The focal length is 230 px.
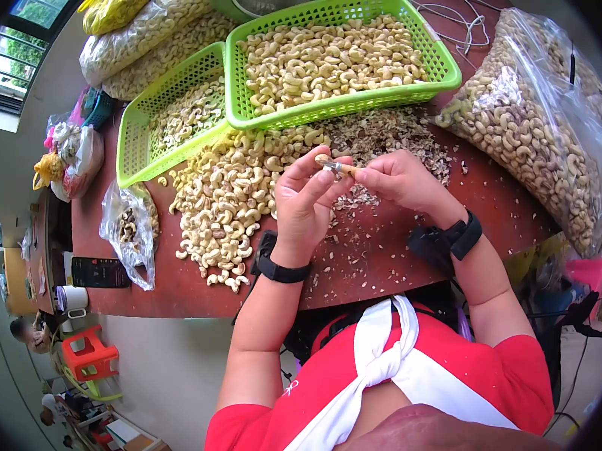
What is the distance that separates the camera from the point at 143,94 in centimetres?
39.4

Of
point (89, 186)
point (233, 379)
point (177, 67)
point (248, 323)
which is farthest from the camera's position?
point (89, 186)

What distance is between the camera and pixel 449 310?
0.355 m

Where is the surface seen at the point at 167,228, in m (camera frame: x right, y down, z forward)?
(-0.277, 0.005, 0.425)

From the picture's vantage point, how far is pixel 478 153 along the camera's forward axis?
284 mm

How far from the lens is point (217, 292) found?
382 millimetres

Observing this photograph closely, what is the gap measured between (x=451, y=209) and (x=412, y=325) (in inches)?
5.26

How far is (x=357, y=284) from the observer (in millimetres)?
327

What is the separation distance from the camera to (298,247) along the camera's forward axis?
26.9cm

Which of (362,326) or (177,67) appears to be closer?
(362,326)

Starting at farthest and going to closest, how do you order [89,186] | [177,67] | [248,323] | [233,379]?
[89,186], [177,67], [248,323], [233,379]

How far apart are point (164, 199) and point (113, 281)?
25.1 cm

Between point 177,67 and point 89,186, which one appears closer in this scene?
point 177,67

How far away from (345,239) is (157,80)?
1.732 ft

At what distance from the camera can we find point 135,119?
426 millimetres

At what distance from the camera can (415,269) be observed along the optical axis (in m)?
0.304

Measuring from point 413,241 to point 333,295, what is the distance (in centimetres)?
14.0

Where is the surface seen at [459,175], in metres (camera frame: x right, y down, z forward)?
(0.245, -0.077, 0.290)

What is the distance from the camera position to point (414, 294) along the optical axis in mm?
364

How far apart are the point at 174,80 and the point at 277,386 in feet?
1.995

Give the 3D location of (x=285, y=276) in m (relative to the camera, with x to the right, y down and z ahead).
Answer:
(-0.019, 0.064, 0.282)

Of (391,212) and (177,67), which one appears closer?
(391,212)

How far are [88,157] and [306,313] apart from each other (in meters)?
0.738
